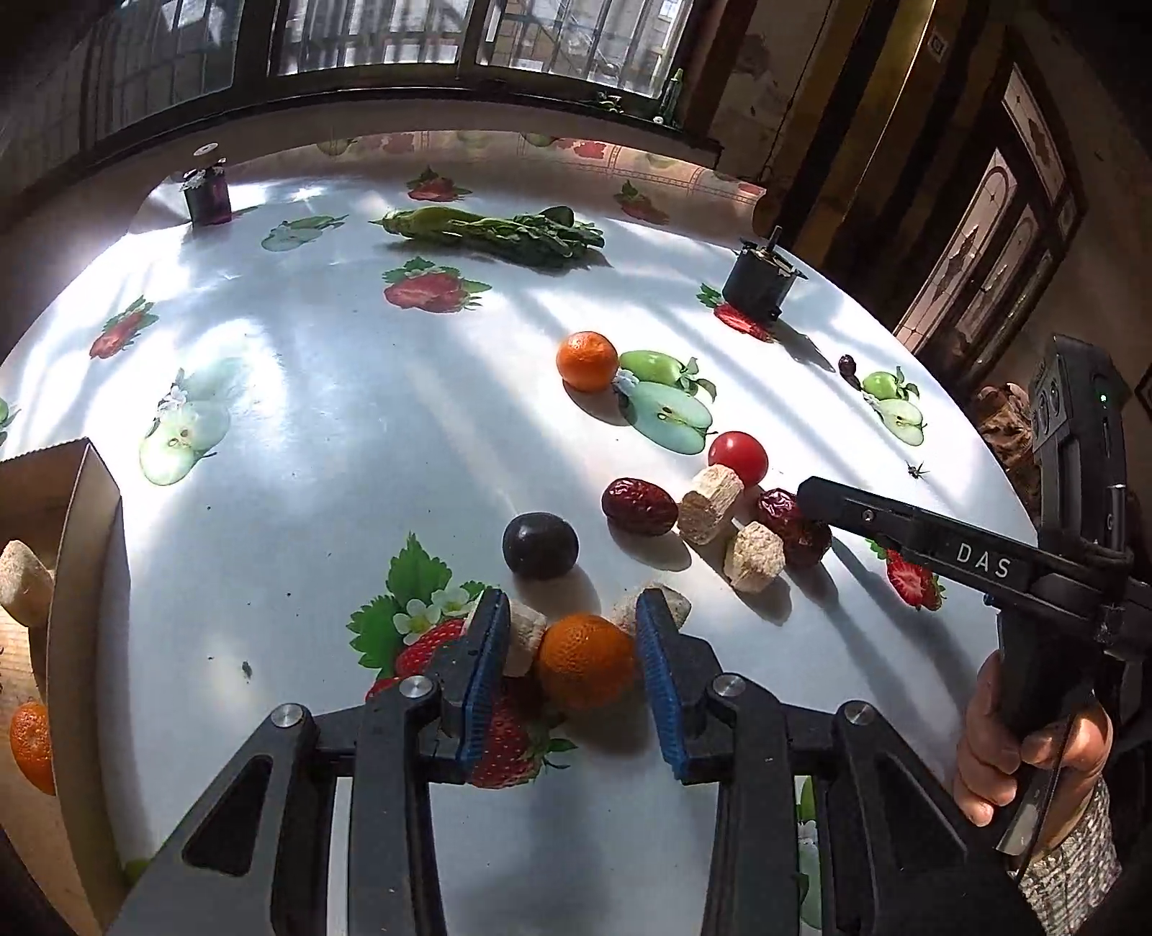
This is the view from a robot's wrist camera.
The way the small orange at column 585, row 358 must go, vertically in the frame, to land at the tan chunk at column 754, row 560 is down.
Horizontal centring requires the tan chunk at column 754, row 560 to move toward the left.
